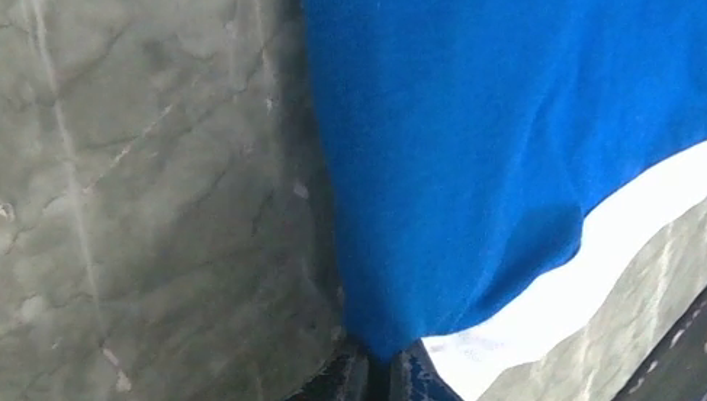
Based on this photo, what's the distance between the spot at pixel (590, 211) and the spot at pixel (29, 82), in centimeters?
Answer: 14.3
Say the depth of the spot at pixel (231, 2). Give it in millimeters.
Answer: 113
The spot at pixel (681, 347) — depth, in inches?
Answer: 10.7
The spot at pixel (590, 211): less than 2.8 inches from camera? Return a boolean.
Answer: false
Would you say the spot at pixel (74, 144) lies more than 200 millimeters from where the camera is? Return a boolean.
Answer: false
